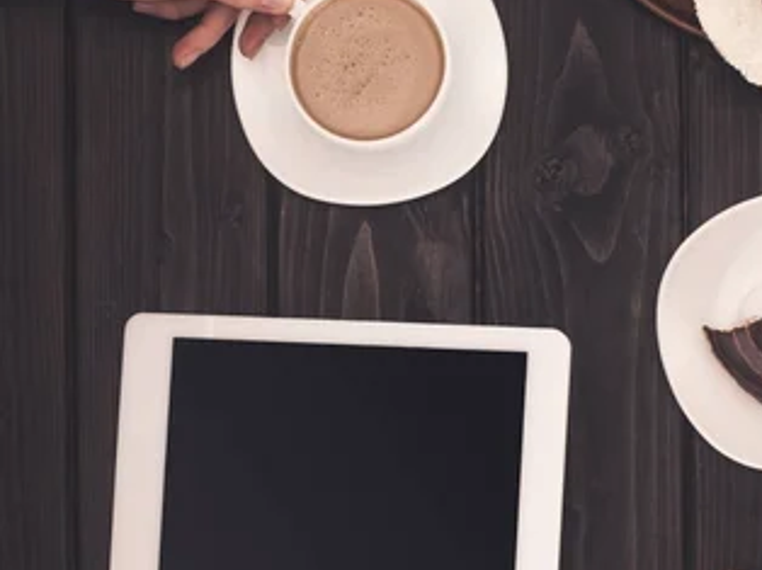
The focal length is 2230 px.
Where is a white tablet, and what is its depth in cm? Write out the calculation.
Position in the image: (343, 481)
Edges: (120, 457), (561, 505)
Size in the image = √((561 − 120)² + (505 − 457)²) = 444 px
Physical size ≈ 23.7 cm
Depth = focal length × physical size / size in the image = 2230 × 23.7 / 444 = 119.0 cm
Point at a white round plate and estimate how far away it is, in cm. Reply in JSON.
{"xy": [758, 287], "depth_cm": 118.3}
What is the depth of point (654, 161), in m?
1.199
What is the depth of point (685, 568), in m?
1.195
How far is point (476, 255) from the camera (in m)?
1.202
